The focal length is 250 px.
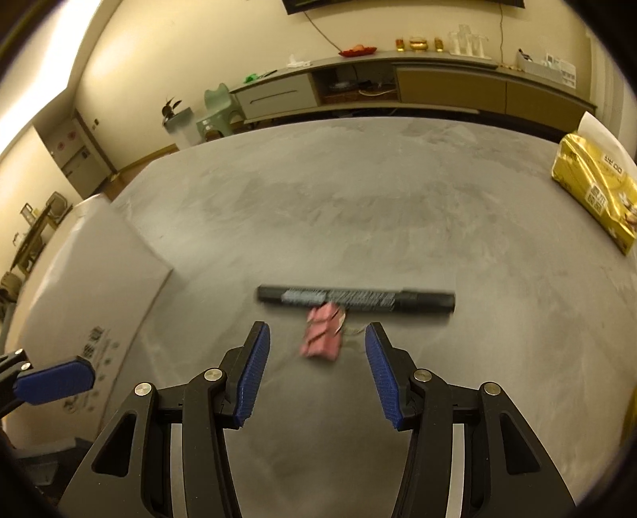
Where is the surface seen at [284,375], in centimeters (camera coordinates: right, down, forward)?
(-1.9, 7.0, 14.3)

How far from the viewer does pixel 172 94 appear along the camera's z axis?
1.800m

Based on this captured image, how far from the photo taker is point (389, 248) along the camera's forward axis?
0.179 metres

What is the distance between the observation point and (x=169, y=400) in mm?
64

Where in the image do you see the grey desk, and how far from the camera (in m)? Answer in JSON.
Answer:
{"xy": [358, 207], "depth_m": 0.215}

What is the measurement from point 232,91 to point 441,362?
6.168 feet

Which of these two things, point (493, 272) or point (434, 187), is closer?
point (493, 272)

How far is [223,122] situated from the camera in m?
1.615

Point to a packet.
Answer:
[597, 191]

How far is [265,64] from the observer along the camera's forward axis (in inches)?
53.99

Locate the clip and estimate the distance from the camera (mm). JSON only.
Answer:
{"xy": [323, 336], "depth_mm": 142}

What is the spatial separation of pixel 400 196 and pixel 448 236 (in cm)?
6.1

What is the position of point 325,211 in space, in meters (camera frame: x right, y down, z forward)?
(0.009, -0.048, 0.224)

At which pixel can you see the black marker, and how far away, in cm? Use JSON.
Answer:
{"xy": [355, 299], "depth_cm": 14.8}

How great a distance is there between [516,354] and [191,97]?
2.765 meters

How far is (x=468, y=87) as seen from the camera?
77.0 cm

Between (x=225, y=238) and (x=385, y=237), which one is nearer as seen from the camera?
(x=385, y=237)

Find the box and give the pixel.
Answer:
(92, 279)

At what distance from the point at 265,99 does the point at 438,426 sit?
1759 millimetres

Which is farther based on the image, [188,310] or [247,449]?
[188,310]

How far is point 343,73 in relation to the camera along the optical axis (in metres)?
1.278

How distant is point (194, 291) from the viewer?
213mm
